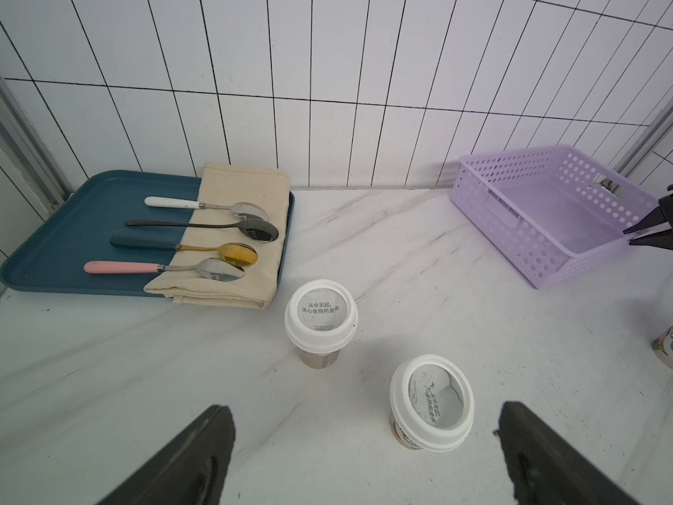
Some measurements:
Depth-wise, of point (354, 438) and point (390, 269), the nearer is point (354, 438).
Point (618, 157) lies at roughly twenty-six inches from the camera.
Of point (467, 208) and point (208, 213), the one in front from the camera's view is point (208, 213).
As the crow flies, point (467, 208) to point (618, 157) is nineteen inches.
The picture puts point (132, 119) at a depth of seventeen inches.
